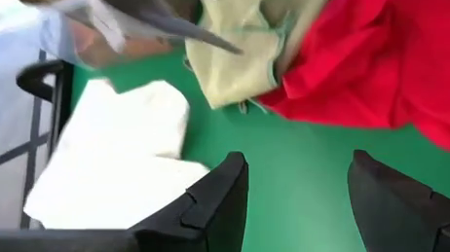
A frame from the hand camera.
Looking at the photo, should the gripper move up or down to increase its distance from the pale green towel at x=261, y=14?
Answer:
down
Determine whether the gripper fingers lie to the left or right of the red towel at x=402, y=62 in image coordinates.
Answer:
left
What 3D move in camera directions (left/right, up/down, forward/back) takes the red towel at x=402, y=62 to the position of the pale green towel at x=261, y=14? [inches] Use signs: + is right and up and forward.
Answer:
-5.4, 2.6, 2.6
